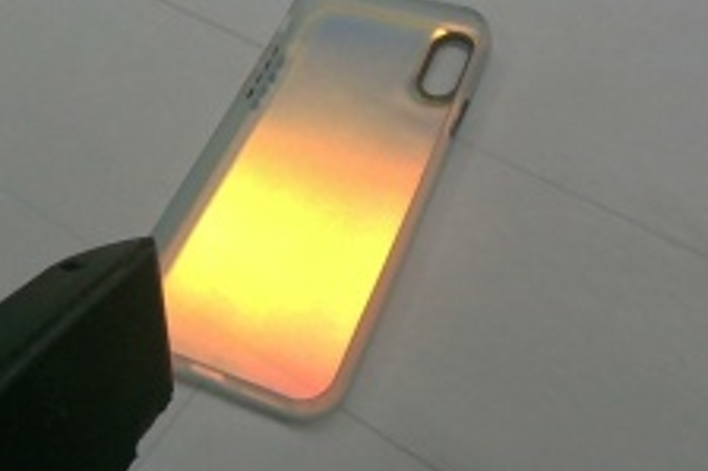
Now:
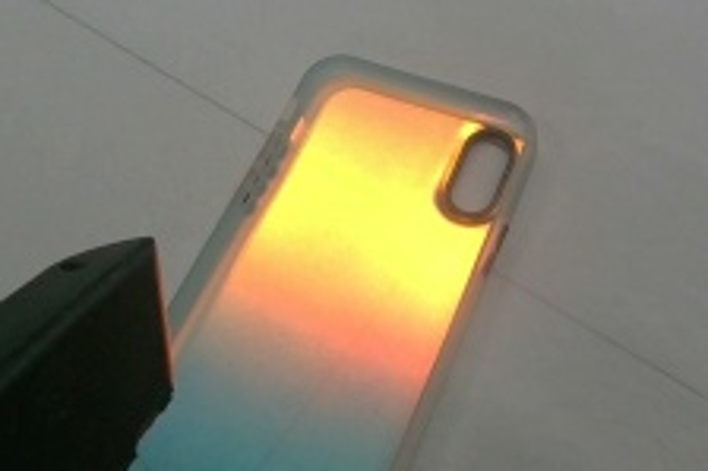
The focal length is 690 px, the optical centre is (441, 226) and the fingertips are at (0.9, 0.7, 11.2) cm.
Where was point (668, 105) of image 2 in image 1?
[600, 8]
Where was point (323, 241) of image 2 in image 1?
[315, 124]
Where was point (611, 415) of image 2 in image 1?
[558, 239]
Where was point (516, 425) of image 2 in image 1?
[480, 249]
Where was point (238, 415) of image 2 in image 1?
[246, 260]
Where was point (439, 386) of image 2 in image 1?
[415, 223]
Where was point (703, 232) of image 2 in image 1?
[631, 101]
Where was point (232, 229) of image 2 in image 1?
[238, 120]
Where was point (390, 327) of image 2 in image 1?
[371, 182]
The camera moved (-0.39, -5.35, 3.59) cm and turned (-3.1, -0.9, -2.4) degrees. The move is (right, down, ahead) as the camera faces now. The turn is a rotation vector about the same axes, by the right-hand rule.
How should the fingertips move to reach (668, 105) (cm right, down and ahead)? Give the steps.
Match in image 1: (600, 8)
Lens distortion: small
Without the rotation = (600, 8) rotated by (3.1, 0.9, 2.4) degrees = (625, -27)
Parallax in y = -27 - 105 = -132 px
Pixels from centre = -27 - 226 = -253 px
Depth = (focal length * move down - pixels from centre * move ahead) / parallax = (690 * (-5.35) - (-253) * 3.59) / (-132) = (-3691.5 - (-908.27)) / (-132) = -2783.23 / (-132) = 21.1 cm
Right of the camera = (x - centre x) * depth / focal length = (668 - 441) * 21.1 / 690 = 6.9 cm
Down from the camera = (y - centre y) * depth / focal length = (105 - 226) * 21.1 / 690 = -3.7 cm
Offset = (right, down, depth) - fingertips = (6.9, -3.7, 21.1) - (0.9, 0.7, 11.2) = (6.0, -4.4, 9.9) cm
Between the fingers? no
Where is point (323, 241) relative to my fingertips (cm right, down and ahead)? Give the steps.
Match in image 1: (315, 124)
Lens distortion: small
Without the rotation = (315, 124) rotated by (3.1, 0.9, 2.4) degrees = (330, 81)
Parallax in y = 81 - 241 = -160 px
Pixels from centre = 81 - 226 = -145 px
Depth = (focal length * move down - pixels from centre * move ahead) / parallax = (690 * (-5.35) - (-145) * 3.59) / (-160) = (-3691.5 - (-520.55)) / (-160) = -3170.95 / (-160) = 19.8 cm
Right of the camera = (x - centre x) * depth / focal length = (323 - 441) * 19.8 / 690 = -3.4 cm
Down from the camera = (y - centre y) * depth / focal length = (241 - 226) * 19.8 / 690 = 0.4 cm
Offset = (right, down, depth) - fingertips = (-3.4, 0.4, 19.8) - (0.9, 0.7, 11.2) = (-4.3, -0.3, 8.6) cm
Between the fingers? no
